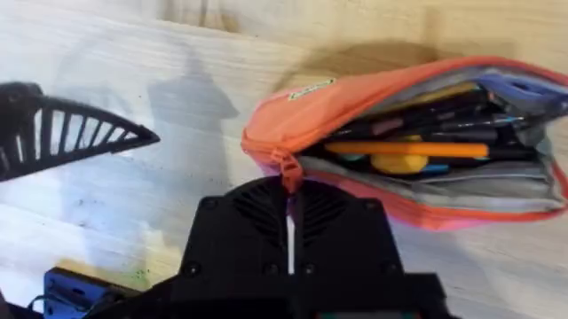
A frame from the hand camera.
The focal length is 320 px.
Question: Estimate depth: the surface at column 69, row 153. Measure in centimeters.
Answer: 15.3

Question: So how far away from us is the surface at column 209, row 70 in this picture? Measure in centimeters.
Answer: 29.2

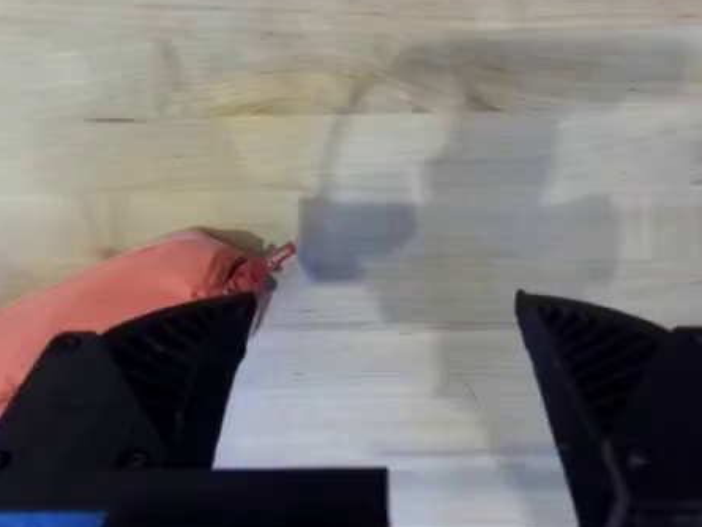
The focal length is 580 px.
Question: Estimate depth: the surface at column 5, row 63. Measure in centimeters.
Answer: 35.6

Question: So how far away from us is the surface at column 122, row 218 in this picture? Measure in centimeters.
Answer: 37.1

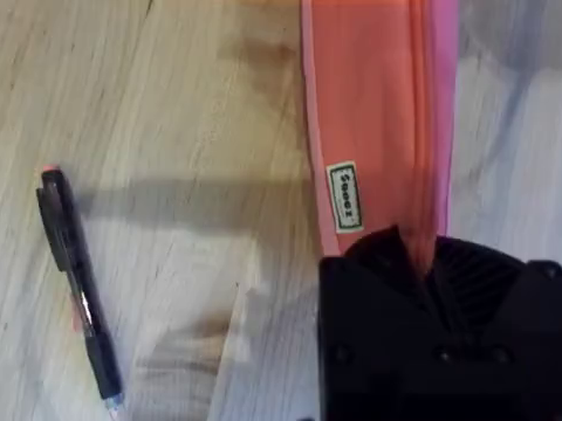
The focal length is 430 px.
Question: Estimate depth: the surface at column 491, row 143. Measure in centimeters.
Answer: 27.7

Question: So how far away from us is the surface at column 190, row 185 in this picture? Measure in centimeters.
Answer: 25.6

